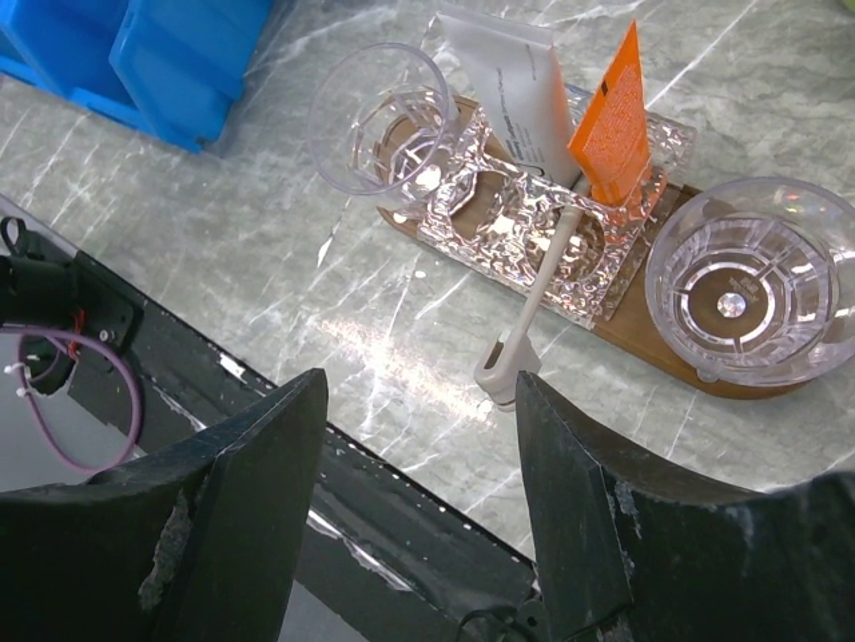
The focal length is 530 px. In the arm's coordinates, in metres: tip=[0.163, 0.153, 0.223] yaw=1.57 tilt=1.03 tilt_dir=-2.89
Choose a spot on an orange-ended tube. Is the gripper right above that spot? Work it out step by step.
Orange-ended tube: pixel (612, 113)
Spot straight below the gripper: (479, 380)
Error right in the picture ≈ 0.052 m
Error up in the picture ≈ 0.094 m
Picture right, in the arm's axes = (cos(yaw), sin(yaw)) = (cos(1.57), sin(1.57)) = (0.001, 1.000)
Picture up, in the arm's axes = (-sin(yaw), cos(yaw)) = (-1.000, 0.001)
Move = error right × picture right + error up × picture up = 0.052 × (0.001, 1.000) + 0.094 × (-1.000, 0.001) = (-0.094, 0.052) m
New position = tip + move = (0.163, 0.153) + (-0.094, 0.052) = (0.069, 0.205) m
Length of the move = √((-0.094)² + 0.052²) = 0.107 m
Lined up (within 0.02 m)? 0.107 ≥ 0.02, so no
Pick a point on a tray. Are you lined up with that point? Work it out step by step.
Tray: pixel (637, 345)
Spot straight below the gripper: (479, 380)
Error right in the picture ≈ 0.051 m
Error up in the picture ≈ 0.019 m
Picture right, in the arm's axes = (cos(yaw), sin(yaw)) = (cos(1.57), sin(1.57)) = (0.001, 1.000)
Picture up, in the arm's axes = (-sin(yaw), cos(yaw)) = (-1.000, 0.001)
Move = error right × picture right + error up × picture up = 0.051 × (0.001, 1.000) + 0.019 × (-1.000, 0.001) = (-0.019, 0.051) m
New position = tip + move = (0.163, 0.153) + (-0.019, 0.051) = (0.144, 0.204) m
Length of the move = √((-0.019)² + 0.051²) = 0.054 m
Lined up (within 0.02 m)? 0.054 ≥ 0.02, so no
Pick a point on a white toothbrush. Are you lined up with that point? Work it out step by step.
White toothbrush: pixel (537, 289)
Spot straight below the gripper: (479, 380)
Error right in the picture ≈ 0.014 m
Error up in the picture ≈ 0.040 m
Picture right, in the arm's axes = (cos(yaw), sin(yaw)) = (cos(1.57), sin(1.57)) = (0.001, 1.000)
Picture up, in the arm's axes = (-sin(yaw), cos(yaw)) = (-1.000, 0.001)
Move = error right × picture right + error up × picture up = 0.014 × (0.001, 1.000) + 0.040 × (-1.000, 0.001) = (-0.040, 0.014) m
New position = tip + move = (0.163, 0.153) + (-0.040, 0.014) = (0.123, 0.167) m
Length of the move = √((-0.040)² + 0.014²) = 0.042 m
Lined up (within 0.02 m)? 0.042 ≥ 0.02, so no
